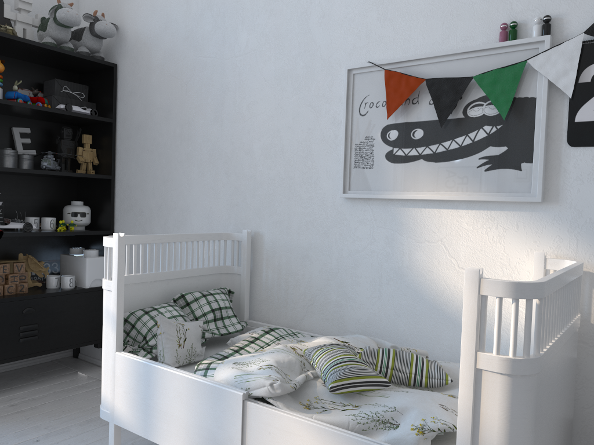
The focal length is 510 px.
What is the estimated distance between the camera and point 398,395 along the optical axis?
1.26 m

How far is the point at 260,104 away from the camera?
2.21m

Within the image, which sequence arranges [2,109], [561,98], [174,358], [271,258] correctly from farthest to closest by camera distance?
[2,109], [271,258], [174,358], [561,98]

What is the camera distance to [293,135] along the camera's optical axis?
211 centimetres

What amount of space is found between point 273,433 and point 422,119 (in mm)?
1111

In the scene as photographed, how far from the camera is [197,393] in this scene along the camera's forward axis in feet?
4.80

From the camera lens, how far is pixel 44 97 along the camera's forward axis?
272cm

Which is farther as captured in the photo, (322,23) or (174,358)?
(322,23)

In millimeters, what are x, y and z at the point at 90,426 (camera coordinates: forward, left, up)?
(2127, 852, -828)

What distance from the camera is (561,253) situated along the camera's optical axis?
1.53 m

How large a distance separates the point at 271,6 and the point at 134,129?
1.02 m

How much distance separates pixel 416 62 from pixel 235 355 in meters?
1.16

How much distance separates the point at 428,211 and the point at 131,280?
1.09 meters

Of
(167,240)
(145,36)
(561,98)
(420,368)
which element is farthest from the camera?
(145,36)

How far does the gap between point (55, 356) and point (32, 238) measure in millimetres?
711

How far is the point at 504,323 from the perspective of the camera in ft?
5.33

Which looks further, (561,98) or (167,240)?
(167,240)

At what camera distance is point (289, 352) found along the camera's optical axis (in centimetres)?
150

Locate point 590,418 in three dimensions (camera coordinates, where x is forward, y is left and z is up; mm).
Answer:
(1488, -850, -556)

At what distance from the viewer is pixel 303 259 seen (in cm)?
208

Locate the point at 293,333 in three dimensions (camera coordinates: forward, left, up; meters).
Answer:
(1.86, 0.01, -0.39)

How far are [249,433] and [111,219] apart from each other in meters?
1.80

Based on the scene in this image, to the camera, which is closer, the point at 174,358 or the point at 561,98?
the point at 561,98
